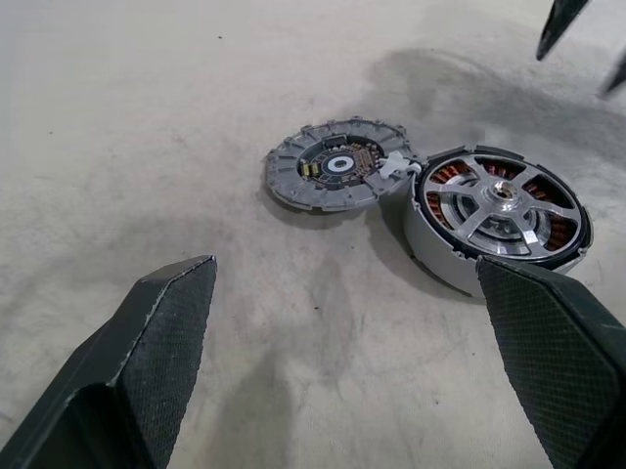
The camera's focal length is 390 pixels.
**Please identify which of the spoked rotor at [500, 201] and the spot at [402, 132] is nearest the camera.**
The spoked rotor at [500, 201] is nearer the lens.

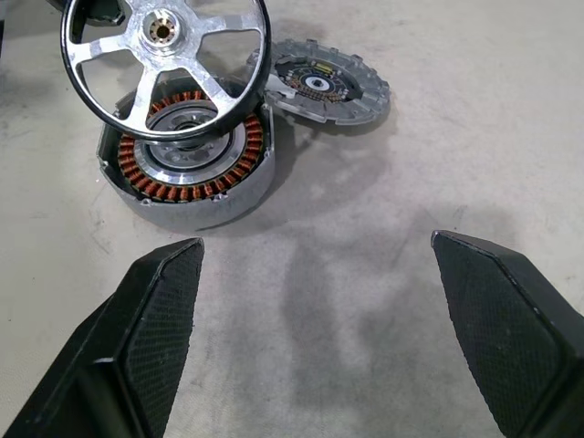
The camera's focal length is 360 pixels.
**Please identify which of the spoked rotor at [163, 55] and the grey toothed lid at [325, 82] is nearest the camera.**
The spoked rotor is nearer the lens.

